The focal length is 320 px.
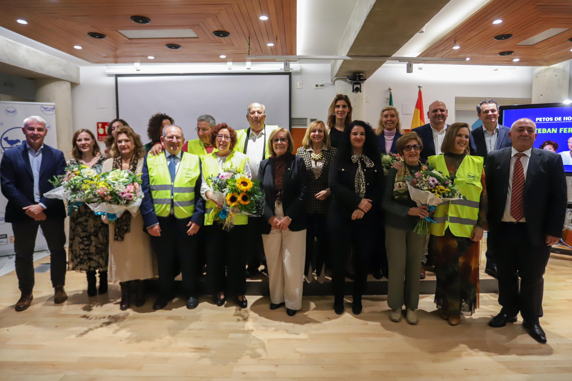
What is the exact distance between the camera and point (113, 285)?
3773mm

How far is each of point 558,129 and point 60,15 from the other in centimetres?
739

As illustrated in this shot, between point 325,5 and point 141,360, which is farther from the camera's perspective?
point 325,5

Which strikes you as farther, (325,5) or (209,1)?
(325,5)

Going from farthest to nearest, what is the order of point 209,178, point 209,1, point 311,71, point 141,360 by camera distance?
point 311,71 → point 209,1 → point 209,178 → point 141,360

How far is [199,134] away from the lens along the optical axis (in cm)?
376

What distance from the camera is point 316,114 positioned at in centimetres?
696

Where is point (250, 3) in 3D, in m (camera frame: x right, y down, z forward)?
(-0.43, -2.23, 3.81)

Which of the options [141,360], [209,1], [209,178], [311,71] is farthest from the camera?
[311,71]

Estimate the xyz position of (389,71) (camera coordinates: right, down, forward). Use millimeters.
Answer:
(2283, -2618, 7043)

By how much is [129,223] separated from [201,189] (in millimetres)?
749

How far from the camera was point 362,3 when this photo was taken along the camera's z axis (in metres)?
4.07

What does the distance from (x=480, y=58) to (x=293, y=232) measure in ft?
18.6

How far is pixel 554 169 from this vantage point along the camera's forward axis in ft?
8.31

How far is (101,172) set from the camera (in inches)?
114

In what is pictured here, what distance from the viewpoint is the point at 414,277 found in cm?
279

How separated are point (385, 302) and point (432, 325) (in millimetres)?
536

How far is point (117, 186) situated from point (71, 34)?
11.6 feet

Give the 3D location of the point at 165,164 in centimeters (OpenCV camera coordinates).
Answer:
(-113, -25, 300)

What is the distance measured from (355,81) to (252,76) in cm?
218

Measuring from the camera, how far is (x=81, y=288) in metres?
3.68

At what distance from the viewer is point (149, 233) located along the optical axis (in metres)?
3.02

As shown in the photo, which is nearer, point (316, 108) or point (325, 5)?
point (325, 5)
